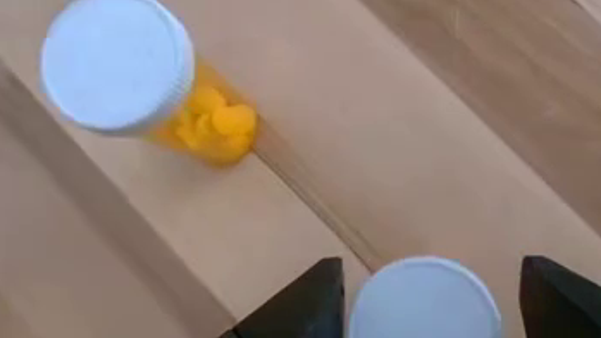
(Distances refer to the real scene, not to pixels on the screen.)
The point at (200, 306) from the point at (202, 42), distance? Round it. Use a full sentence. The direct distance between the point at (200, 306) and the point at (202, 42) works out to 8 cm.
Estimate depth: the point at (200, 306). Round it. Use a full sentence. The picture puts the point at (200, 306) at a depth of 16 cm.
Quick one: the point at (148, 233) nearer the lens than the point at (577, 199)? No.
